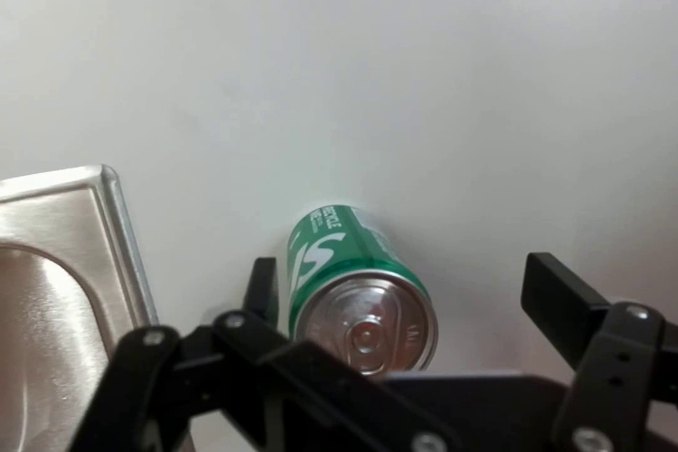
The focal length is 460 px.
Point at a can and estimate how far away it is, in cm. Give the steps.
Location: (335, 252)
Endpoints: (290, 291), (426, 289)
Span in pixels = √((426 - 290)² + (291 - 289)²) = 136 px
Physical span ≈ 5.5 cm
Depth = focal length · physical span / span in pixels = 460 · 5.5 / 136 = 18.6 cm
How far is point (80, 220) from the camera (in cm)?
26.0
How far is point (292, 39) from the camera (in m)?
0.24
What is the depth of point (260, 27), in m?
0.24
